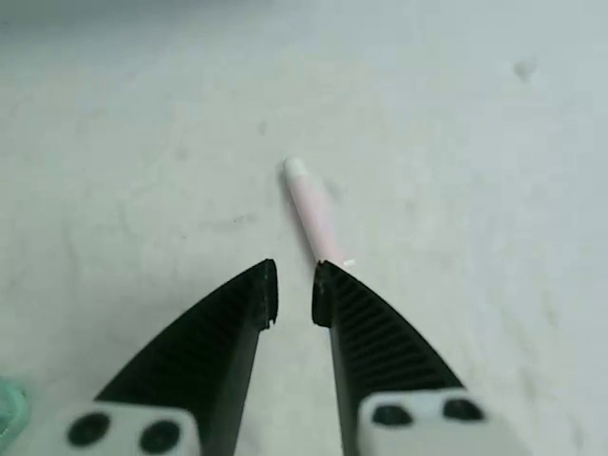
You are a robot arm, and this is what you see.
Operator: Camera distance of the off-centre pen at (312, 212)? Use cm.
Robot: About 28 centimetres.
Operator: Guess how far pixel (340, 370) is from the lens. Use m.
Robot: About 0.10 metres.
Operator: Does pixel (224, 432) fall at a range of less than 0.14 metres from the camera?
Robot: Yes.
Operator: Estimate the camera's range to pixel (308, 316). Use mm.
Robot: About 255 millimetres.
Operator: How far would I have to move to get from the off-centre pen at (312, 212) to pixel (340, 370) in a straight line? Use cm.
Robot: About 19 centimetres.
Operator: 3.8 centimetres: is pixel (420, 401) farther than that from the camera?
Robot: Yes.
